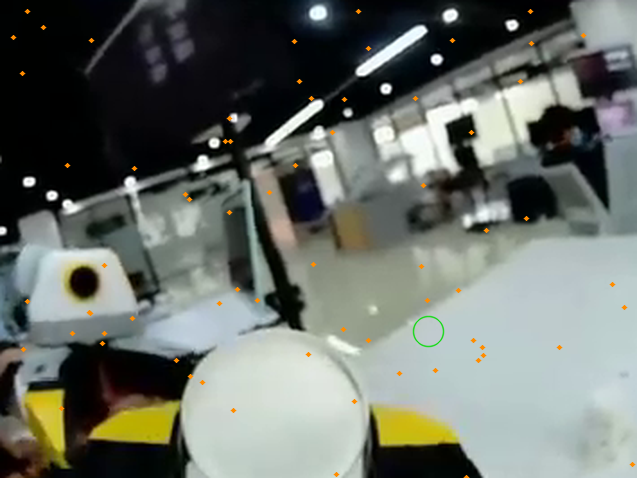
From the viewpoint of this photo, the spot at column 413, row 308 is 314 cm away.
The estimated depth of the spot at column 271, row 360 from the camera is 10 cm.
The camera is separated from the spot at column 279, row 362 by 10 cm.
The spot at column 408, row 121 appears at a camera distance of 515 cm.
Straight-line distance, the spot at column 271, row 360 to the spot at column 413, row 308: 319 cm.
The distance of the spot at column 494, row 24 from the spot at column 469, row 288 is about 481 cm.
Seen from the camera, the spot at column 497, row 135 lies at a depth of 488 cm.
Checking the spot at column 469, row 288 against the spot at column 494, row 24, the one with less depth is the spot at column 469, row 288.
